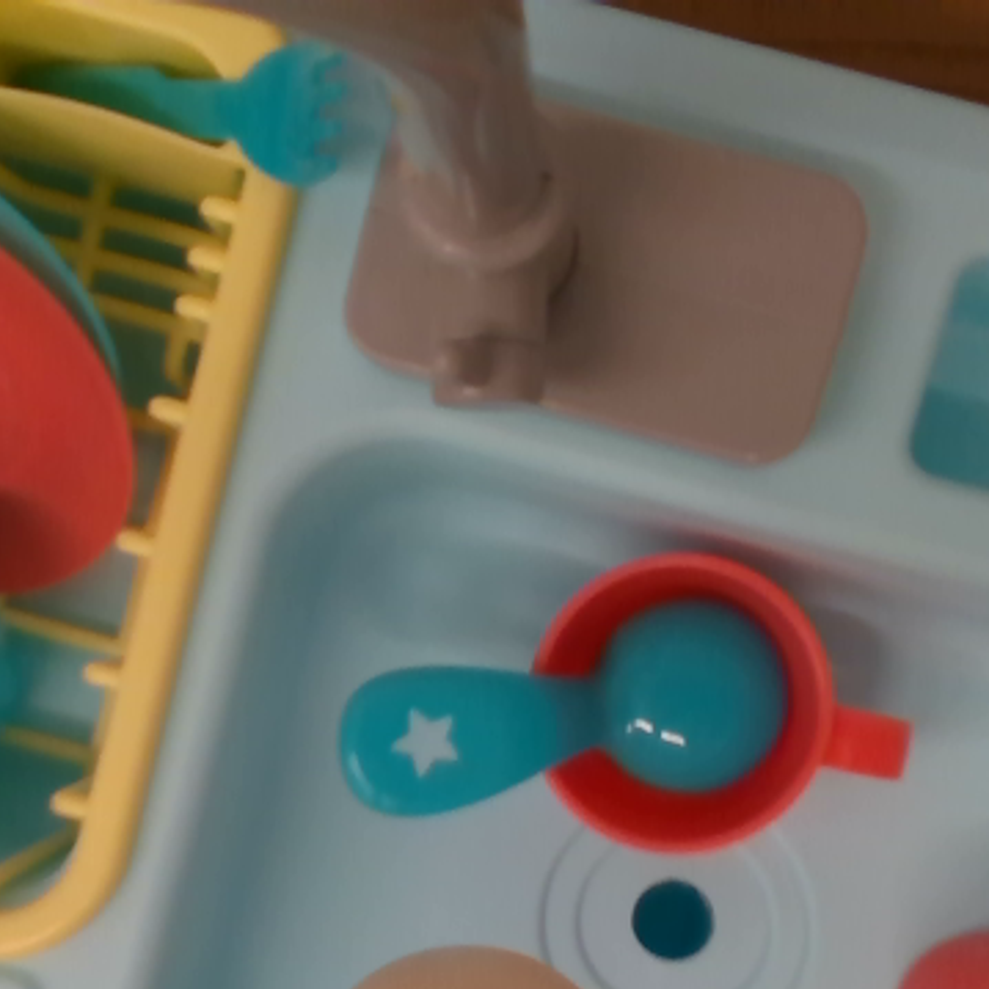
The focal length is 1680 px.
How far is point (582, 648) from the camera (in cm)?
34.3
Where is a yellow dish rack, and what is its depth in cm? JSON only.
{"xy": [169, 552], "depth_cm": 30.5}
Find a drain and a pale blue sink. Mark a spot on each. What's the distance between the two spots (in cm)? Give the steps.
Drain: pixel (673, 918), depth: about 37.1 cm
Pale blue sink: pixel (265, 910), depth: about 37.0 cm
Offset across the image: about 9.0 cm
Depth offset = 37.1 - 37.0 = 0.1 cm
Straight-line distance = sqrt(offset across the image^2 + depth offset^2) = sqrt(9.0^2 + 0.1^2) = 9.0 cm
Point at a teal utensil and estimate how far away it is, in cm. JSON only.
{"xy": [265, 111], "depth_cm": 28.5}
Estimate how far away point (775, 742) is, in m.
0.343
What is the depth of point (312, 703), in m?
0.367
